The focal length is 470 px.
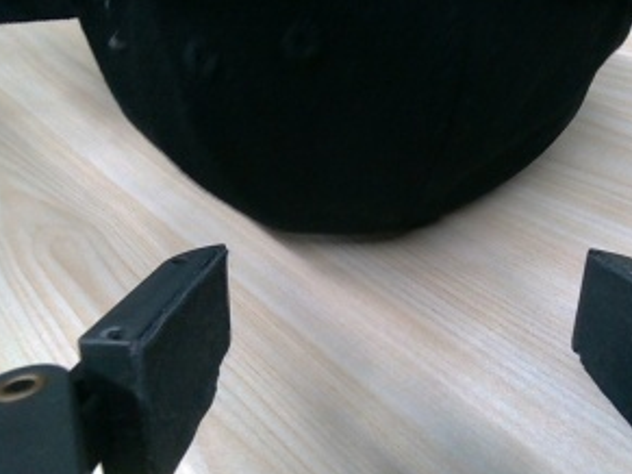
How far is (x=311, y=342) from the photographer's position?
0.152 metres

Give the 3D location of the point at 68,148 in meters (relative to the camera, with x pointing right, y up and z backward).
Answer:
(-0.126, 0.045, -0.252)

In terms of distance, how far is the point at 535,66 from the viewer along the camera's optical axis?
121mm

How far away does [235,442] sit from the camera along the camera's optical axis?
137 mm

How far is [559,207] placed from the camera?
6.67 inches

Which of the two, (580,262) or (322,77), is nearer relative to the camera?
(322,77)

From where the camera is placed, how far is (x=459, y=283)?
0.514 feet

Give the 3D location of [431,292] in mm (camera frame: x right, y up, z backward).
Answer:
(39, -19, -157)

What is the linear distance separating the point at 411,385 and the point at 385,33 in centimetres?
9.6

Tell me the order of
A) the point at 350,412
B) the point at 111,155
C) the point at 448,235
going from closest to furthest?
the point at 350,412, the point at 448,235, the point at 111,155

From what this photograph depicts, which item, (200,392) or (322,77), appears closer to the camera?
(200,392)

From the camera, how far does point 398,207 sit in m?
0.147

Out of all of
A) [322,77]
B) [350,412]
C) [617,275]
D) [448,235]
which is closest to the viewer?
[617,275]

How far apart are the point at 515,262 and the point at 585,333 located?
0.230 ft

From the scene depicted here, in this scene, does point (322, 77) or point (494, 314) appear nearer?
point (322, 77)

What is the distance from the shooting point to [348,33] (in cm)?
10.7

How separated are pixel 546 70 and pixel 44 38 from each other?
0.357 metres

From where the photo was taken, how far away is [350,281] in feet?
0.539

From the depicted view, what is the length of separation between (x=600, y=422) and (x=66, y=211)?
22.0 centimetres

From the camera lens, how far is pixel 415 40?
0.108 metres

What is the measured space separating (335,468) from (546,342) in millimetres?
72

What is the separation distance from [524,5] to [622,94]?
0.427 ft

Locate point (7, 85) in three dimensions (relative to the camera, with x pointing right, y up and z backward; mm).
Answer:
(-193, 95, -311)
